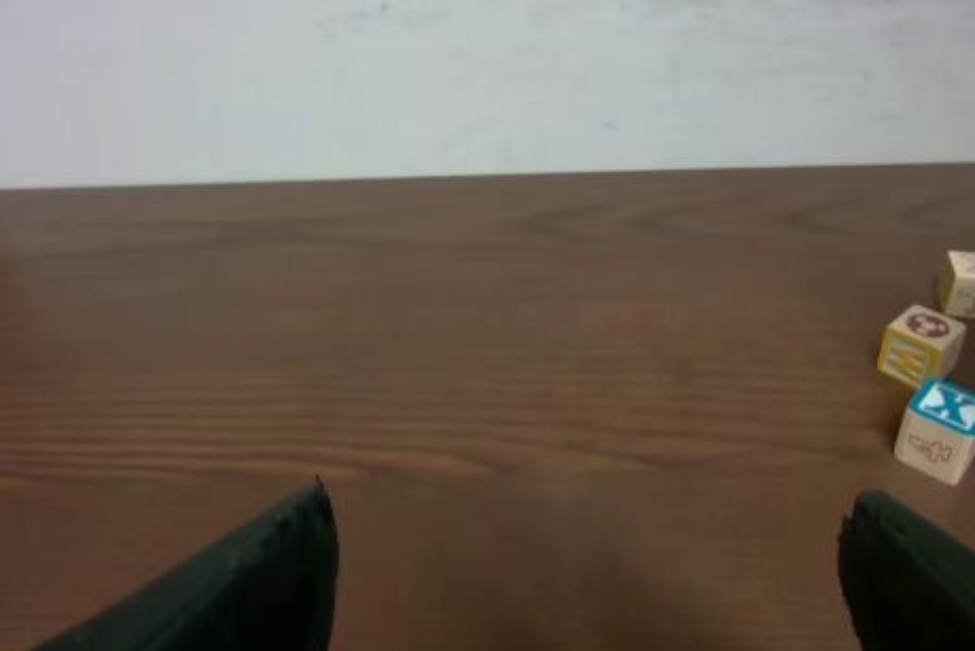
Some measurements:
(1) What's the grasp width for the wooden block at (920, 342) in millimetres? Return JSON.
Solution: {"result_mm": 37}
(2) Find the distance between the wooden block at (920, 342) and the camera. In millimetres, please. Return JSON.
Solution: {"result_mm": 345}
